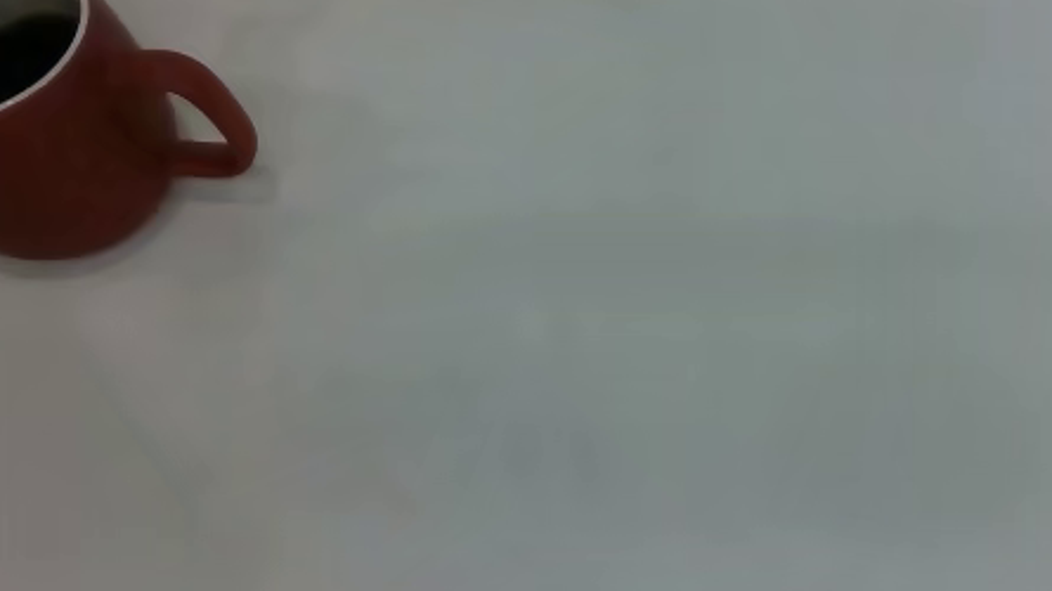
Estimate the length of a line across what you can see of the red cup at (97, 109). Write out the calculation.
Physical span ≈ 9.3 cm
Opposite edges: (70, 255), (115, 16)
Apparent span = √((115 − 70)² + (255 − 16)²) = 243 px
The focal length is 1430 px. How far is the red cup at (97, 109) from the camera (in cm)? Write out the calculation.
Distance from the camera = focal length × physical span ÷ apparent span = 1430 × 9.3 ÷ 243 = 54.7 cm
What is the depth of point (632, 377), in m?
0.53
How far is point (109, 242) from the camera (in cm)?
55.3
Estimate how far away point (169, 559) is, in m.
0.50
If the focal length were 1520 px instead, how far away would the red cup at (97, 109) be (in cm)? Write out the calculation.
Distance from the camera = focal length × physical span ÷ apparent span = 1520 × 9.3 ÷ 243 = 58.2 cm
